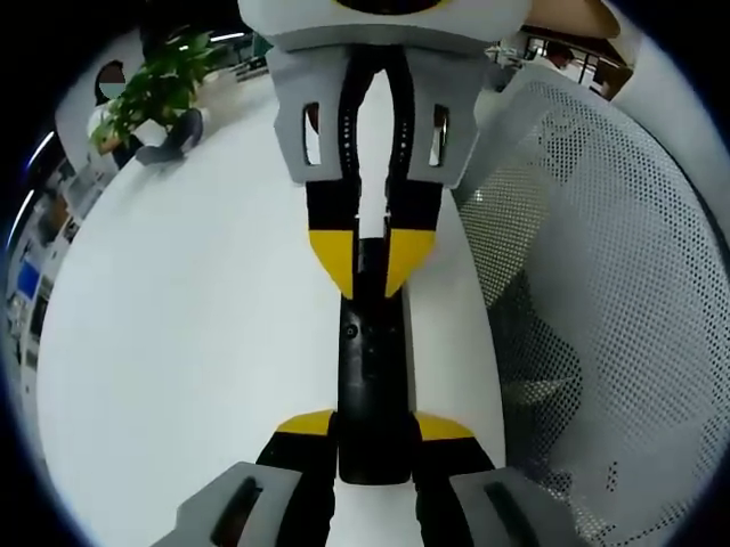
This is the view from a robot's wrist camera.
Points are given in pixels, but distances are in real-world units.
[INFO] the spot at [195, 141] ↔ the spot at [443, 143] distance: 21 inches
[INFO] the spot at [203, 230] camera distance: 8 inches
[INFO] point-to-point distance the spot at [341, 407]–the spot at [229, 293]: 5 inches
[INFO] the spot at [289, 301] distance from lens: 6 inches
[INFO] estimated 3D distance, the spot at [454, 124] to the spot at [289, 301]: 6 inches
